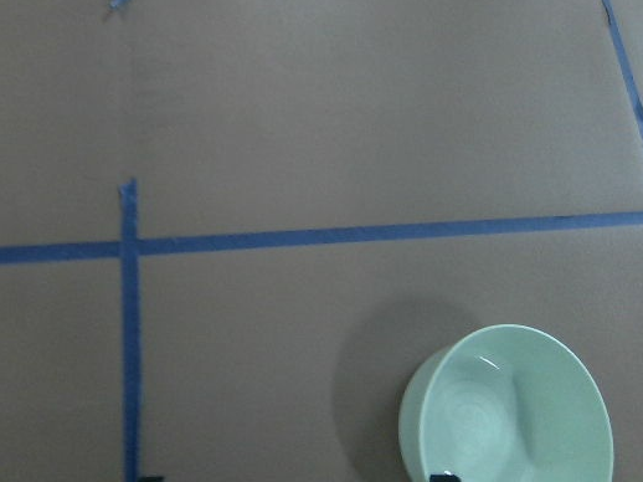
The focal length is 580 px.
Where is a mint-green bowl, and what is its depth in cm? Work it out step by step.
Position in the image: (505, 406)
Edges: (402, 403), (603, 403)
Apparent size = 603 − 402 = 201 px
Physical size ≈ 12.0 cm
Depth = focal length × physical size ÷ apparent size = 580 × 12.0 ÷ 201 = 34.6 cm
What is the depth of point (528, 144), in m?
0.429
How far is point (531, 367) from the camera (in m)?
0.359
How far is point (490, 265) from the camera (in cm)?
39.3
